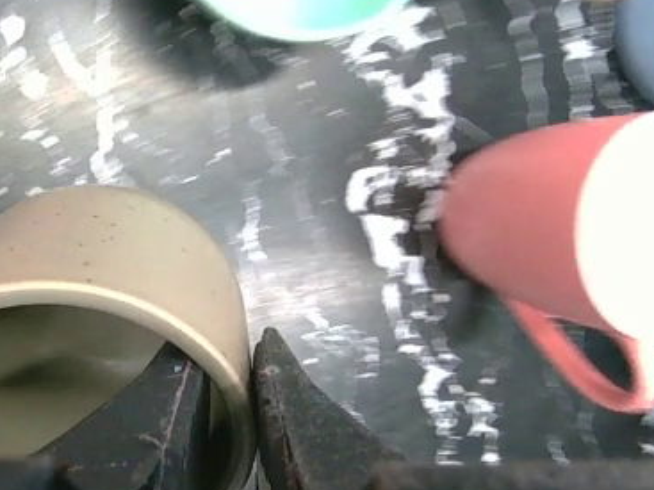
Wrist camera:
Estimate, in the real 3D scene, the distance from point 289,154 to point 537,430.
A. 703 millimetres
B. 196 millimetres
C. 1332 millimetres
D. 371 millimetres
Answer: B
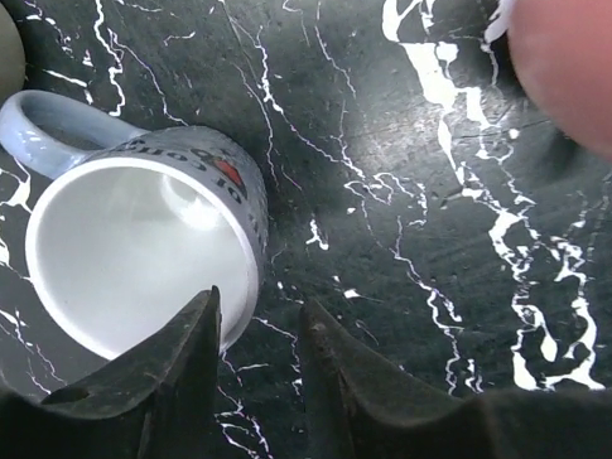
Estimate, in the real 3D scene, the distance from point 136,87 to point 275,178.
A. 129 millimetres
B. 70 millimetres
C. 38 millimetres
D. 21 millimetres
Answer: B
